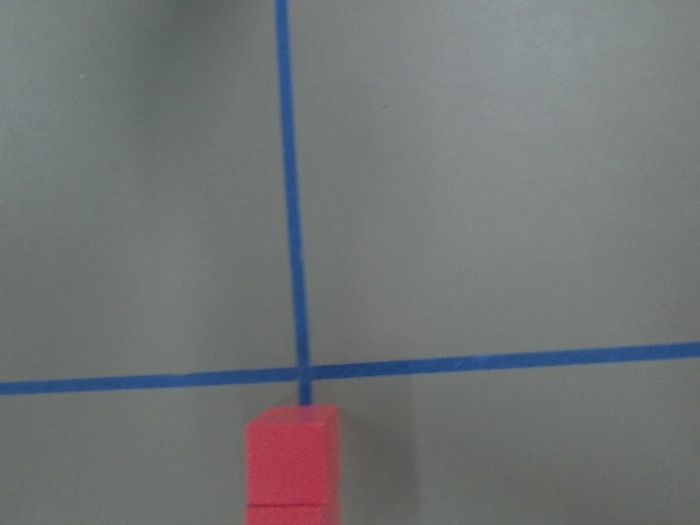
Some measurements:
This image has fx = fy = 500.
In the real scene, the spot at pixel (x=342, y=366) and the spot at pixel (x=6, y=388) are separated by 27 centimeters, point to point.
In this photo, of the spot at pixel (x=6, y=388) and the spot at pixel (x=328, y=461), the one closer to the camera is the spot at pixel (x=328, y=461).
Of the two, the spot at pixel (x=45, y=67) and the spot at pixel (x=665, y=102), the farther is the spot at pixel (x=45, y=67).
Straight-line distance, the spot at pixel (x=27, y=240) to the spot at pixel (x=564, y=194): 41 centimeters.
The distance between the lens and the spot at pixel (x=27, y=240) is 41 centimeters.
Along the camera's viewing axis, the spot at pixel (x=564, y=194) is 35 centimeters out.
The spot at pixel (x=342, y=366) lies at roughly 36 centimeters from the camera.
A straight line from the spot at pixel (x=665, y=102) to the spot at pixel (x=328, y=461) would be 33 centimeters long.
